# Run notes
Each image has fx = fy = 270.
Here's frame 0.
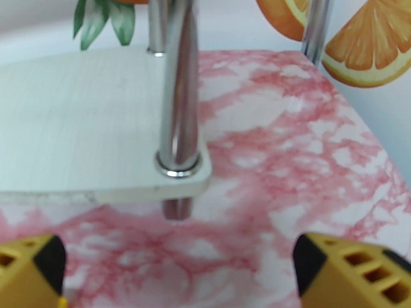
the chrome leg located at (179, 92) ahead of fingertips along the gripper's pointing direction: 6.2 centimetres
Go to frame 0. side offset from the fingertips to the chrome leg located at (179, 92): Left by 0.2 centimetres
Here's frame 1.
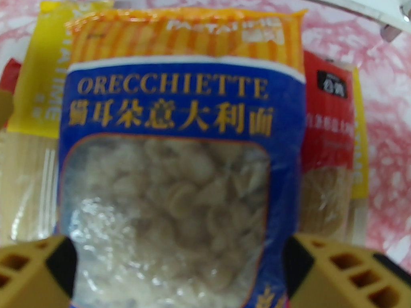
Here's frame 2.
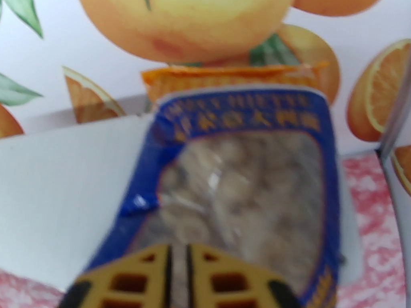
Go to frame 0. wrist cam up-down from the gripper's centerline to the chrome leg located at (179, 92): Up by 4.1 centimetres
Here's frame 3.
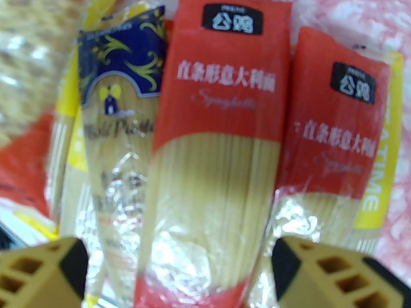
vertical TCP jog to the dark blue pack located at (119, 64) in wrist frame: Up by 3.8 centimetres
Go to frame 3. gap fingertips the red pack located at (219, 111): 9.3 centimetres
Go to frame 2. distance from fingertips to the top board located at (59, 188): 21.6 centimetres
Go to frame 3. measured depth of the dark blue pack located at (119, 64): 18.9 centimetres
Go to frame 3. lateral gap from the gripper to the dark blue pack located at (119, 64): Left by 4.6 centimetres
